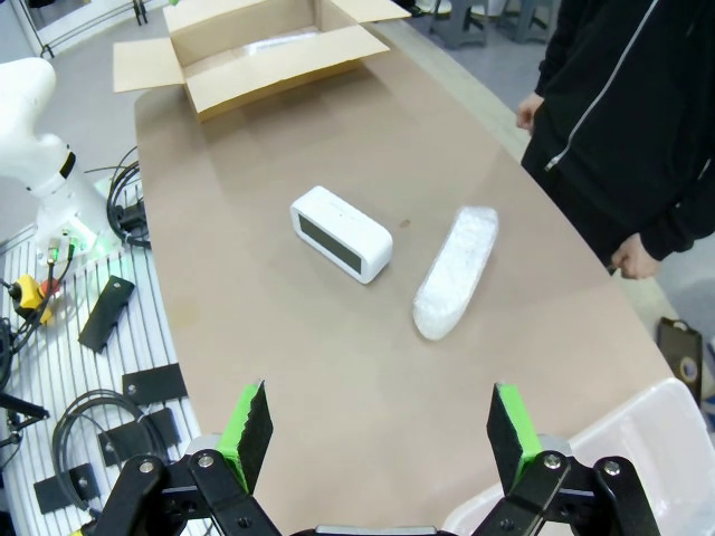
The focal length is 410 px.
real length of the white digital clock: 140 millimetres
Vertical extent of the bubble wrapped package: 78 millimetres
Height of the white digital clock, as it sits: 70 millimetres
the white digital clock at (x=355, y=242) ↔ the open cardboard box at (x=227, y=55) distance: 661 millimetres
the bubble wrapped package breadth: 54 millimetres
